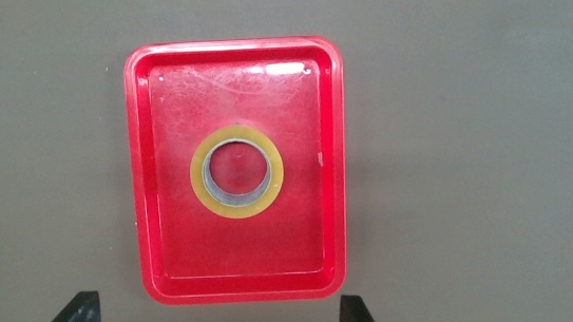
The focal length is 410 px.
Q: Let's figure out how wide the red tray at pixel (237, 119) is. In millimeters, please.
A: 264
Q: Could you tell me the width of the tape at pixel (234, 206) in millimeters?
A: 112
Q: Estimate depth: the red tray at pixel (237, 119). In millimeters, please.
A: 530
